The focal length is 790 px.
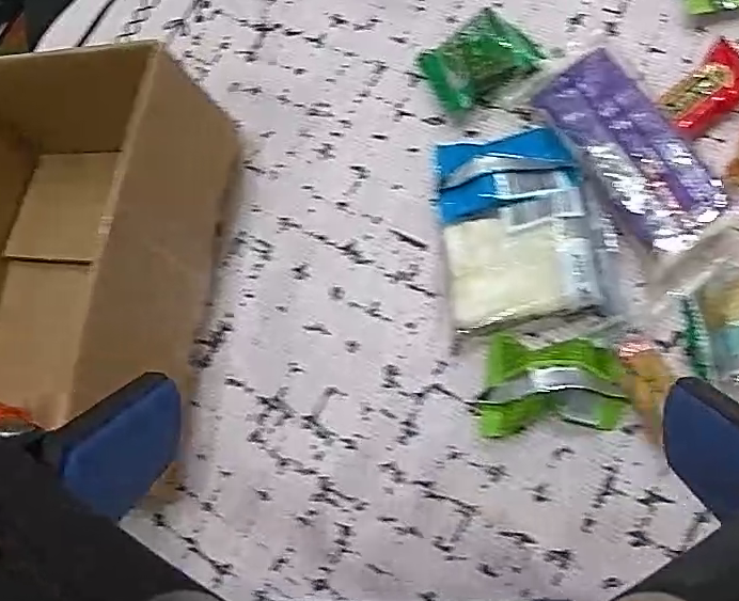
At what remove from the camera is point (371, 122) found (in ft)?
1.348

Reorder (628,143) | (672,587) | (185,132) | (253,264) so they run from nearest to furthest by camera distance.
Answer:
(672,587)
(628,143)
(185,132)
(253,264)

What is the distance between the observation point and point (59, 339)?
42.0 centimetres

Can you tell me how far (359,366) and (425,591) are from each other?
0.109 meters

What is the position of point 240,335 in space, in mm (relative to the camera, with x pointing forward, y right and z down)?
(394, -64, 18)

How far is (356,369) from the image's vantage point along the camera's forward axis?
14.55 inches

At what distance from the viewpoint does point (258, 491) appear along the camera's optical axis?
0.362 meters

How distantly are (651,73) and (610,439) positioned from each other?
183mm

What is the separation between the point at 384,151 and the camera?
0.404 m

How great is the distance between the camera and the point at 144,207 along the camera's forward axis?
13.34 inches

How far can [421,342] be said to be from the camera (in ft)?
1.196

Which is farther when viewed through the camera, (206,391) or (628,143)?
(206,391)

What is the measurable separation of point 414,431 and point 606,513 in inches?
3.60

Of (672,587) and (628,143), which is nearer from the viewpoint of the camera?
(672,587)

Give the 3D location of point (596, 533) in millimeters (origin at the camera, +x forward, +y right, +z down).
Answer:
(307, 91, 97)

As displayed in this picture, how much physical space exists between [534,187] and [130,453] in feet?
0.896

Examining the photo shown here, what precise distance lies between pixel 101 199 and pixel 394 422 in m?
0.220

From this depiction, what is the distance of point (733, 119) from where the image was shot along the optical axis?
347mm

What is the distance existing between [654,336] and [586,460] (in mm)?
60

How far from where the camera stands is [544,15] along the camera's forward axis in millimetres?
397

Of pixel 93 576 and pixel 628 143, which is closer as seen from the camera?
pixel 93 576

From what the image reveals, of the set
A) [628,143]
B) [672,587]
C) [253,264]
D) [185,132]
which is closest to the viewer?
[672,587]

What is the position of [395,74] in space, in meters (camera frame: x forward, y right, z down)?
(0.416, 0.014, -0.122)
